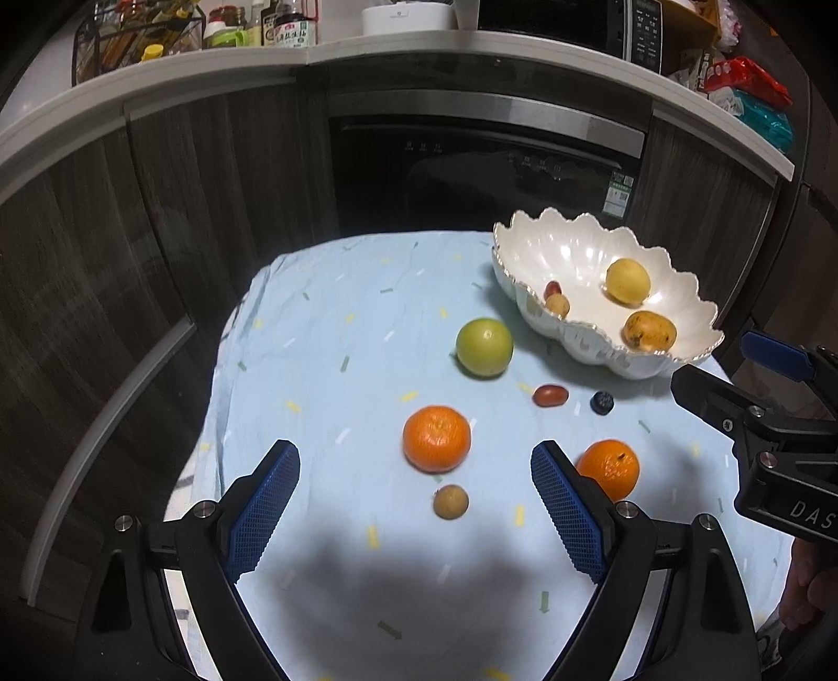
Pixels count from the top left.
(1) In the camera's view, which way would the round yellow fruit seen at (627,281) need to slide to line up with the small round tan fruit seen at (451,502): right or left? Answer in JSON.
Solution: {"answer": "left"}
(2) If someone said the small round tan fruit seen at (451,502) is farther from the camera than the round yellow fruit seen at (627,281), would they be wrong or right? Answer in JSON.
Solution: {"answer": "wrong"}
(3) If the image were flipped top to bottom before planning, on which side, right or left, would the dark blueberry seen at (601,402) appear? Answer in JSON.
Solution: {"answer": "right"}
(4) Cutting a taut straight cable from the camera to each object, which object, the round yellow fruit seen at (627,281) or the small round tan fruit seen at (451,502), gets the shorter cable? Answer in JSON.
Solution: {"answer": "the small round tan fruit"}
(5) Passing an item from the spot of the round yellow fruit seen at (627,281) to the spot of the small round tan fruit seen at (451,502), which image direction does it move: right or left? Answer in JSON.
Solution: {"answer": "left"}
(6) Suppose the smooth green fruit seen at (483,347) exactly fills one box and the small round tan fruit seen at (451,502) exactly fills another. Which box holds the small round tan fruit seen at (451,502), the smaller box or the bigger box? Answer in JSON.
Solution: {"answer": "the smaller box"}
